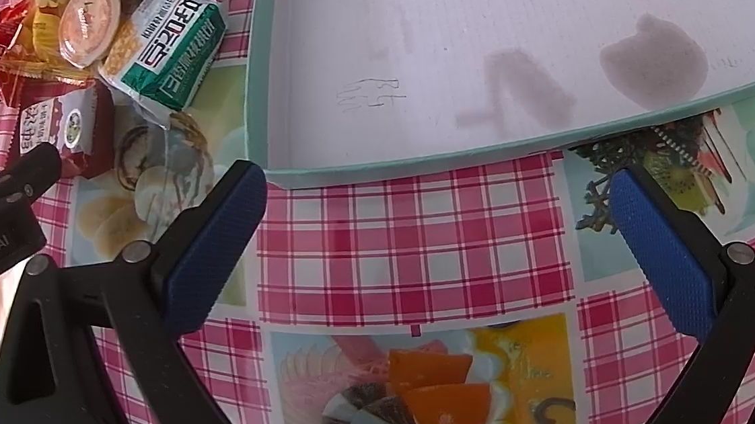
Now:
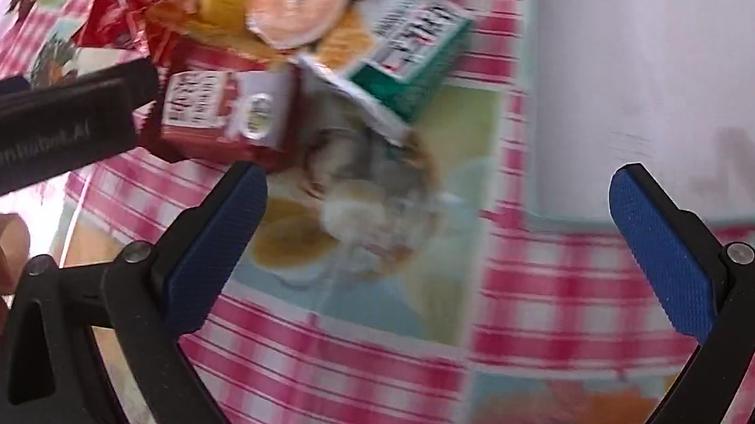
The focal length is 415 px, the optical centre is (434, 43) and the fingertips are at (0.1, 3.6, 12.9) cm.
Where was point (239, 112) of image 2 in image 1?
[62, 129]
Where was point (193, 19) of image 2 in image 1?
[30, 61]
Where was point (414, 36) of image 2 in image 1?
[170, 31]
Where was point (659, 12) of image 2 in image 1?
out of view
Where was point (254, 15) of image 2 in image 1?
[63, 46]
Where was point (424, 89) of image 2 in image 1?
[180, 75]
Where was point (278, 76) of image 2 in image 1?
[84, 92]
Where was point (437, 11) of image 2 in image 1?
[189, 4]
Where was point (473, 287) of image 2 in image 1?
[251, 249]
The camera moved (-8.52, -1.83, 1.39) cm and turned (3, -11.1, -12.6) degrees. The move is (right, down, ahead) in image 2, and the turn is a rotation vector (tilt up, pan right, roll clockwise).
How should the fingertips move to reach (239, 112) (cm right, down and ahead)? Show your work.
Same point in image 1: (62, 129)
Lens distortion: too large to triangulate
Depth ≈ 17.3 cm
Right of the camera ≈ -8.9 cm
Down from the camera ≈ 3.2 cm
From the fingertips = (right, down, depth) - fingertips = (-8.9, 3.2, 17.3) - (0.1, 3.6, 12.9) = (-9.0, -0.4, 4.4) cm
Between the fingers? no
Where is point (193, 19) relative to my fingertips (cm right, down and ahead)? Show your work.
Same point in image 1: (30, 61)
Lens distortion: too large to triangulate
Depth ≈ 20.4 cm
Right of the camera ≈ -13.5 cm
Down from the camera ≈ -1.3 cm
From the fingertips = (right, down, depth) - fingertips = (-13.5, -1.3, 20.4) - (0.1, 3.6, 12.9) = (-13.6, -4.9, 7.5) cm
Between the fingers? no
